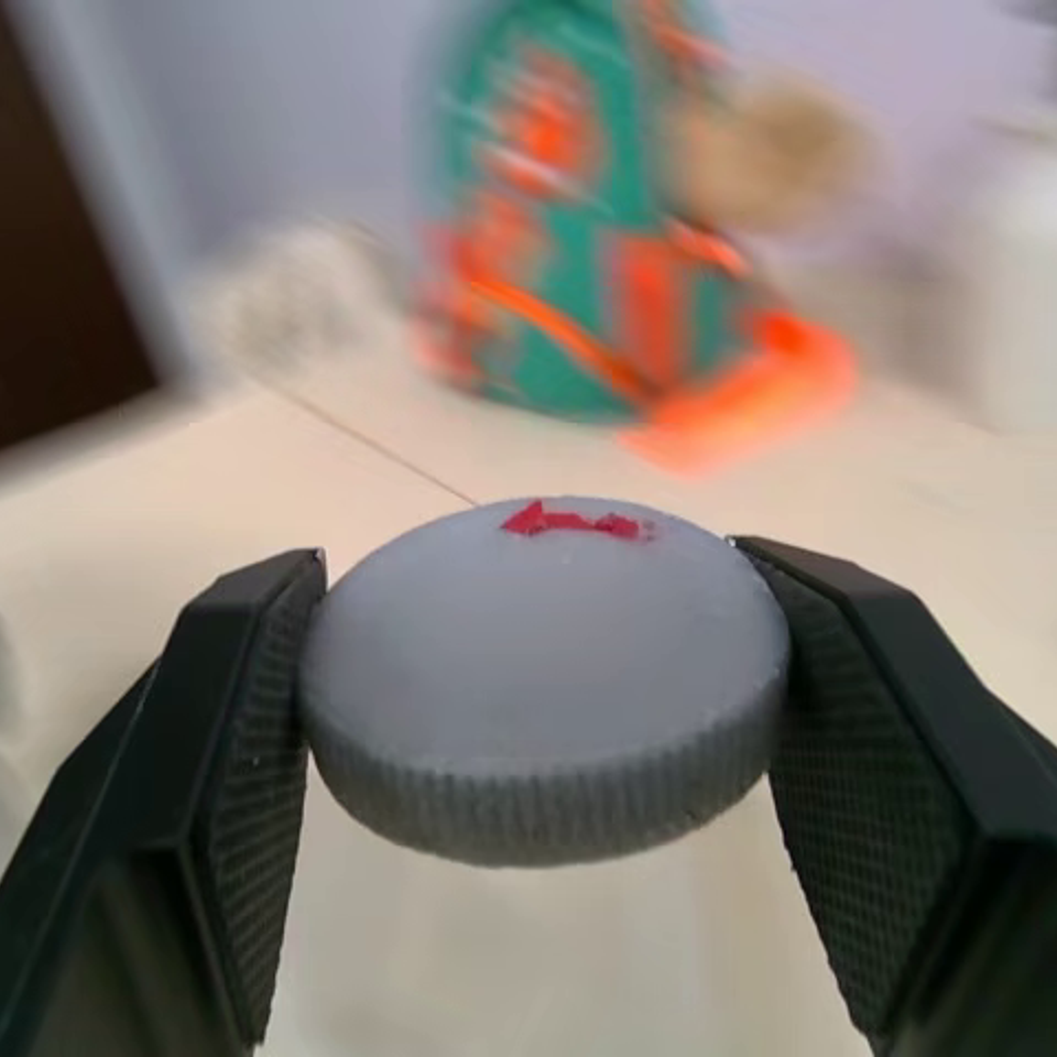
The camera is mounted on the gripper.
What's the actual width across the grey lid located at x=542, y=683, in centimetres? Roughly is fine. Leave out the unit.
4

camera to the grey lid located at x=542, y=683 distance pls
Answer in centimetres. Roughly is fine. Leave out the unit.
8

